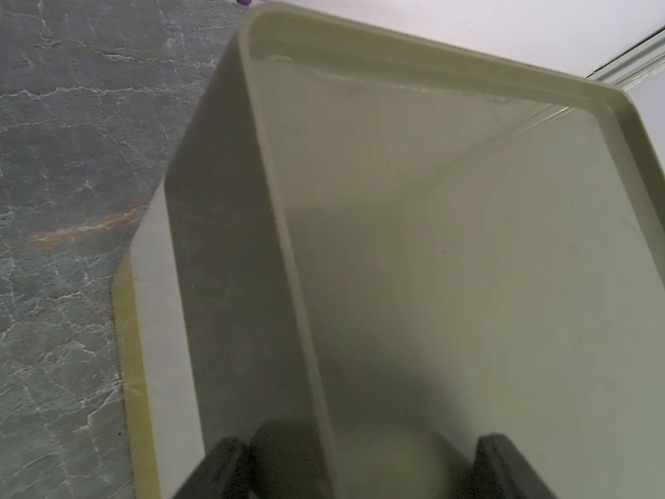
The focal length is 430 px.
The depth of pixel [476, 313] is twelve centimetres.
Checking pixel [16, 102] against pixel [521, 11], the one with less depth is pixel [16, 102].
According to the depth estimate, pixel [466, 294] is twelve centimetres from the camera.
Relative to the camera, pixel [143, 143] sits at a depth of twenty-nine centimetres.
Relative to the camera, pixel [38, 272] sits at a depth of twenty-four centimetres.
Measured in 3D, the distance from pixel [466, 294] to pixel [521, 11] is fifty-three centimetres.
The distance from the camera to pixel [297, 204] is ten centimetres.
